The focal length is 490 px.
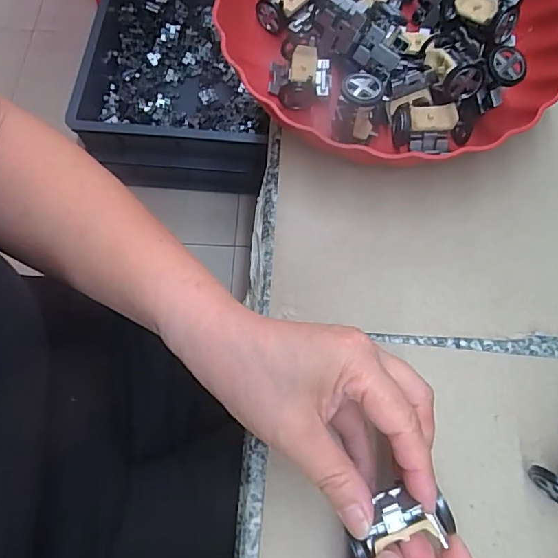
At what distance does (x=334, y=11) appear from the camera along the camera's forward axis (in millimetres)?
353

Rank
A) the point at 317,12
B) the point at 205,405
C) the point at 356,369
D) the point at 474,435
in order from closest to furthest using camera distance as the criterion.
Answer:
the point at 356,369 → the point at 474,435 → the point at 317,12 → the point at 205,405

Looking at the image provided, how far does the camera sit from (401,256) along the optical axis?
0.329 m

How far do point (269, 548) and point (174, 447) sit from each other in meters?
0.162

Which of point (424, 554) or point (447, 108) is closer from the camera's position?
point (424, 554)

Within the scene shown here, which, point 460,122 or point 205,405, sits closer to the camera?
point 460,122

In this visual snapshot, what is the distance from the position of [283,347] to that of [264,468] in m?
0.094

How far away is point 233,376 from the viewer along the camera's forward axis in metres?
0.230

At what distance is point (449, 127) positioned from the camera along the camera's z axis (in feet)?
1.095

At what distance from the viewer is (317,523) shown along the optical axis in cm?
27.3

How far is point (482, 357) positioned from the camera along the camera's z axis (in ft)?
1.017

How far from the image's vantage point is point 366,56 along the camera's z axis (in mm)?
346

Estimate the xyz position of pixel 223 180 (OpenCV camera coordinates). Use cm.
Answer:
(-13.1, -23.4, 114.2)

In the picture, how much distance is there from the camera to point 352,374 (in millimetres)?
223

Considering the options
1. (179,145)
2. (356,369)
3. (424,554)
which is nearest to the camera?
(356,369)

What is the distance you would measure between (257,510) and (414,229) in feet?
0.655

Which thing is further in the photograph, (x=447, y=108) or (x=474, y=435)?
(x=447, y=108)

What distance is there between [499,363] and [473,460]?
6.0 cm

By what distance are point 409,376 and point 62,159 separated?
231 millimetres

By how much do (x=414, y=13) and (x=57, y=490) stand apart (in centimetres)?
41.8

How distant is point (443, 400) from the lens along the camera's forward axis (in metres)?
0.303

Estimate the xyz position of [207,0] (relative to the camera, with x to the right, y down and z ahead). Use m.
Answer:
(-0.172, -0.665, 1.123)

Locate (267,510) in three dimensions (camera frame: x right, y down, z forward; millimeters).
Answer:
(-6, 126, 278)
